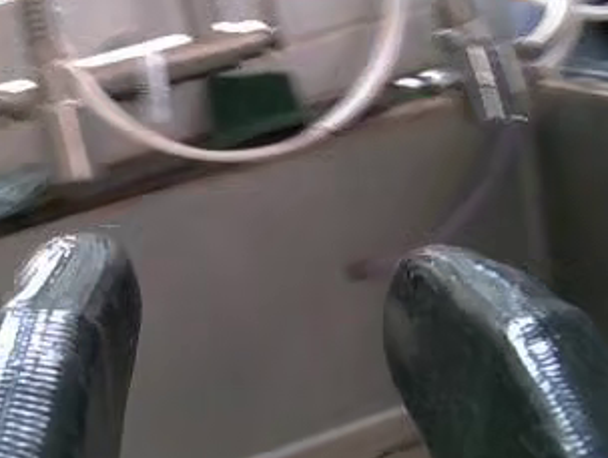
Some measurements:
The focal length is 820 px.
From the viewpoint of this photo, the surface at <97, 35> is 51 cm away.
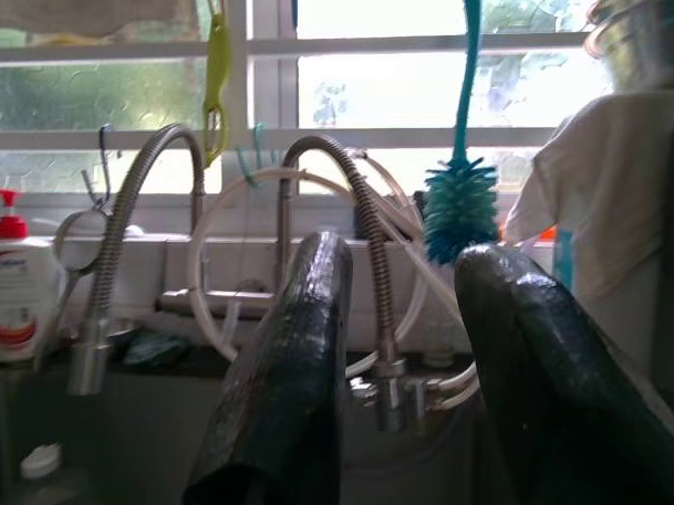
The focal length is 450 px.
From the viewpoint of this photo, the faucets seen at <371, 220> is 35 cm away.
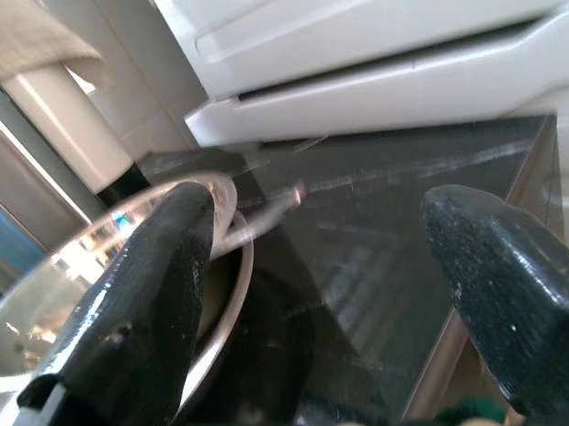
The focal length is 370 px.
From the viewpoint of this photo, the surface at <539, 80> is 24 cm away.
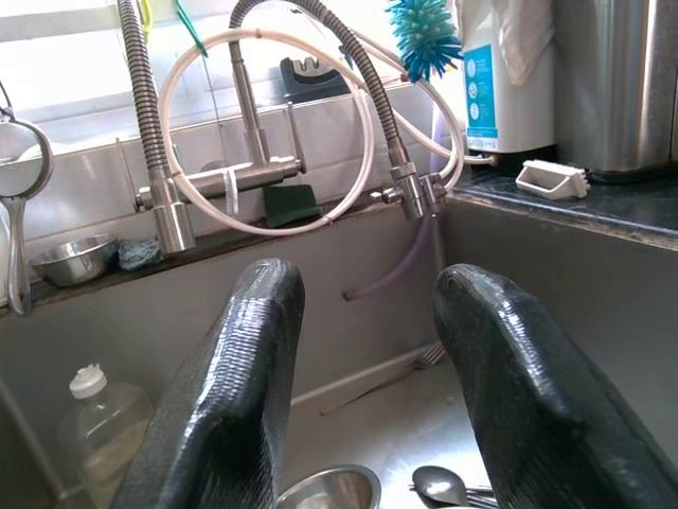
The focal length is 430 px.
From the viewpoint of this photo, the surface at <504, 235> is 42 cm away.
